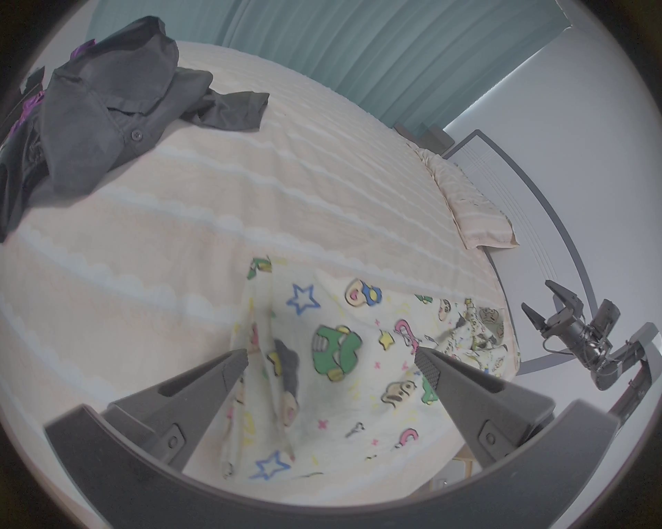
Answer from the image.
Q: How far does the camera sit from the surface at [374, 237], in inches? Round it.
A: I'd estimate 10 in.
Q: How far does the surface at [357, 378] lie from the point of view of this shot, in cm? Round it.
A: Looks like 14 cm.
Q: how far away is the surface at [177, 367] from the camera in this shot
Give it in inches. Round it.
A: 3 in.
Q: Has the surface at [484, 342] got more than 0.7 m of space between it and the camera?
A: no
